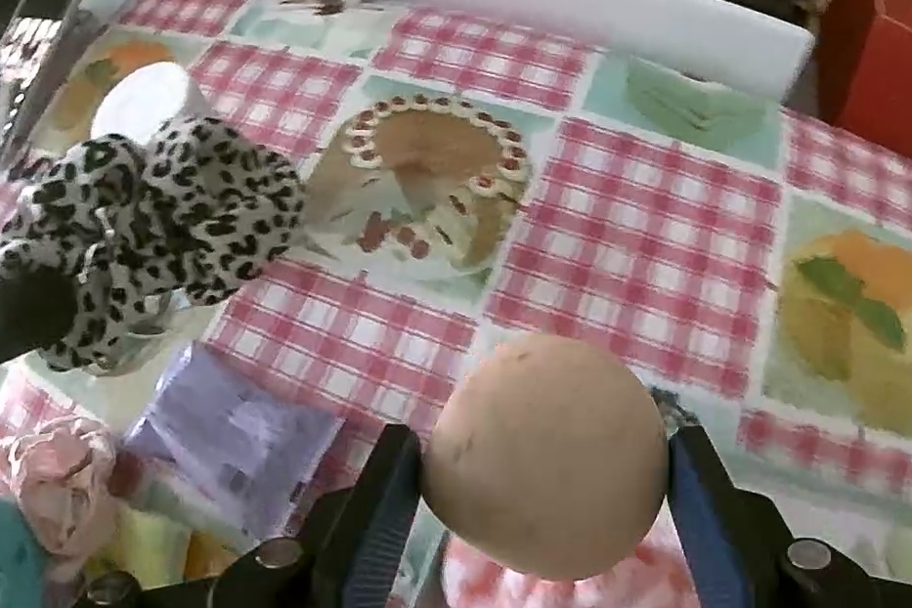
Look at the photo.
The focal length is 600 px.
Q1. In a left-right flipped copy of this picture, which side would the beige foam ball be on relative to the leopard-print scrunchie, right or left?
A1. left

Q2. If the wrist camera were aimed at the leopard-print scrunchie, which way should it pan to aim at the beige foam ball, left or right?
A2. right

